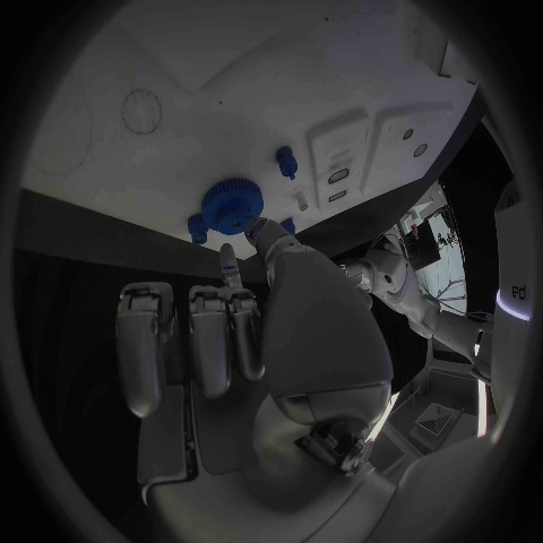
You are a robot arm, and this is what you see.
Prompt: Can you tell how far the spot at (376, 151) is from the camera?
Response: approx. 11.1 cm

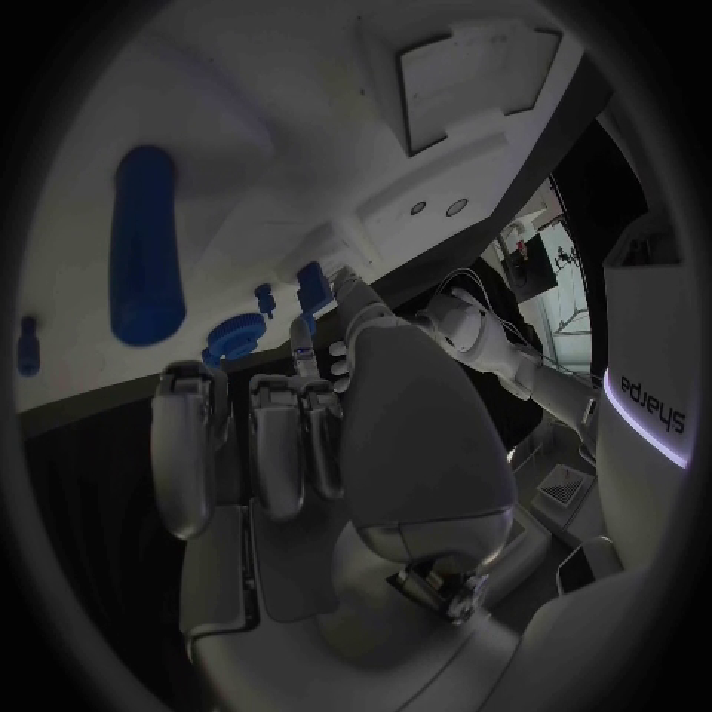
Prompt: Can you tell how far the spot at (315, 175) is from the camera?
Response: approx. 7.8 cm

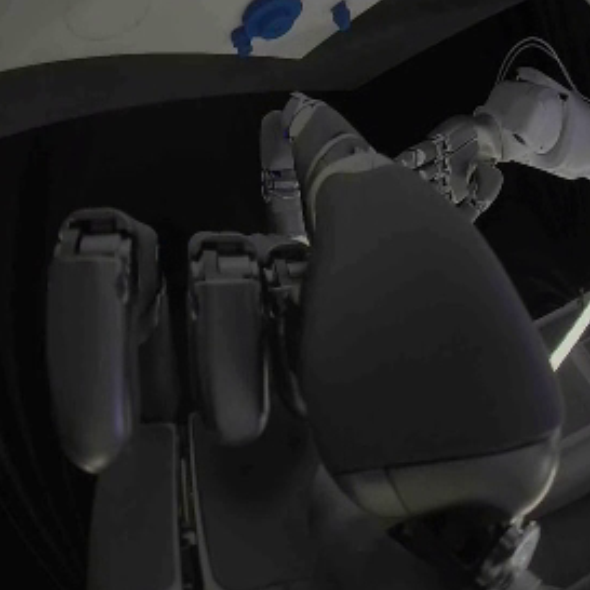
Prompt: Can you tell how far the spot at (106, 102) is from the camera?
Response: approx. 25.8 cm

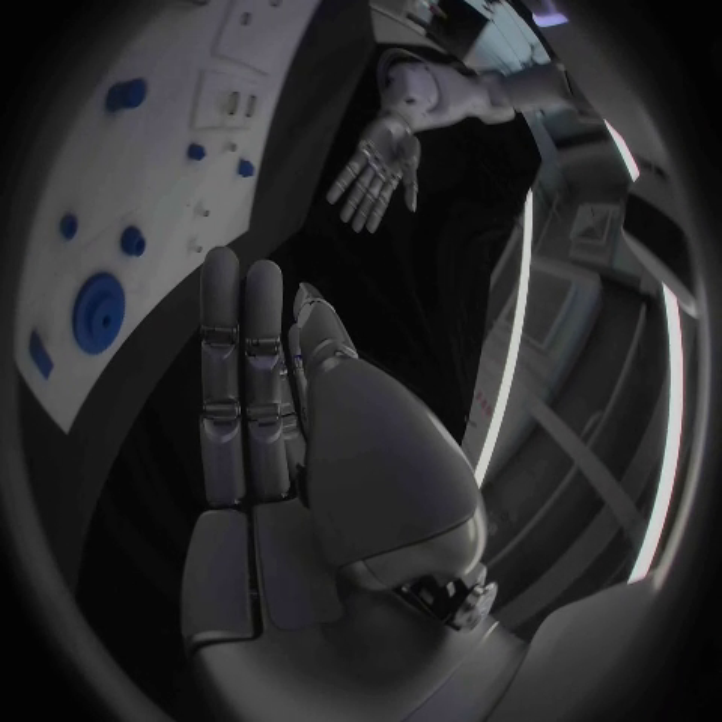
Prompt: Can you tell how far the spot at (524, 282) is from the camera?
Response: approx. 120.8 cm

